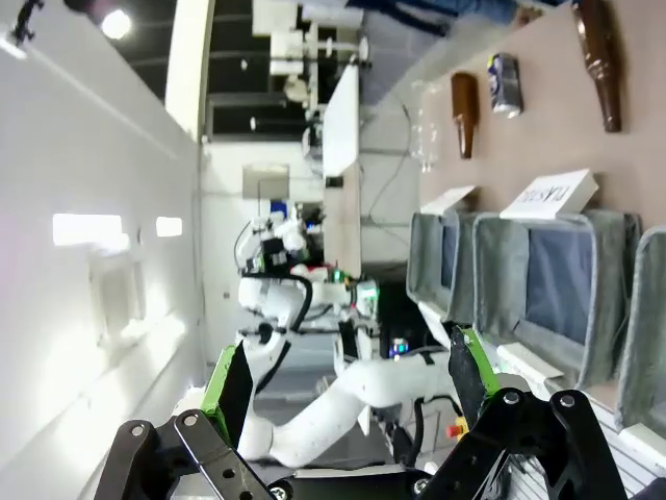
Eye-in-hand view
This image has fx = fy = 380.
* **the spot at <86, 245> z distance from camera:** 225 cm.
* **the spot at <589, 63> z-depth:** 36 cm.
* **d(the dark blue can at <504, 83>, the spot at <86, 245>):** 263 cm.
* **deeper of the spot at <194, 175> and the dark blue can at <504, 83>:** The spot at <194, 175>.
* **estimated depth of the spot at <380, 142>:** 308 cm.
